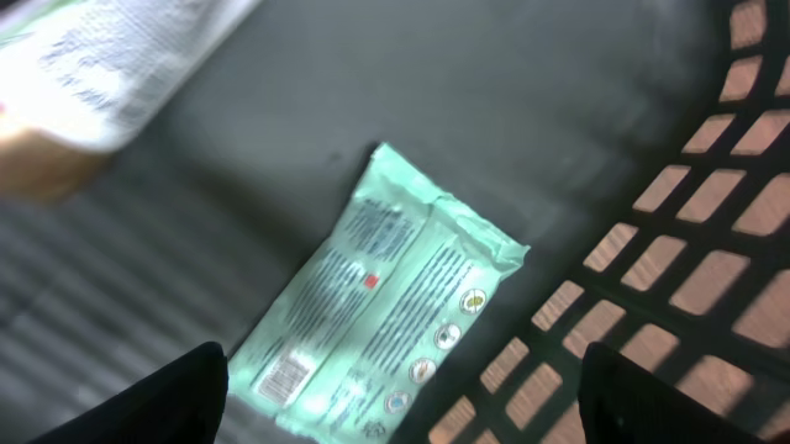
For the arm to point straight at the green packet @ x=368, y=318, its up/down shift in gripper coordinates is 4.5 cm down.
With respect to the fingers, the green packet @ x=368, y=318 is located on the left.
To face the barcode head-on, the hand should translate 5.1 cm left and 7.3 cm down.
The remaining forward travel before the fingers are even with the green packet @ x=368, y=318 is 7.2 cm.
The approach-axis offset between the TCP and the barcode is 6.1 cm.
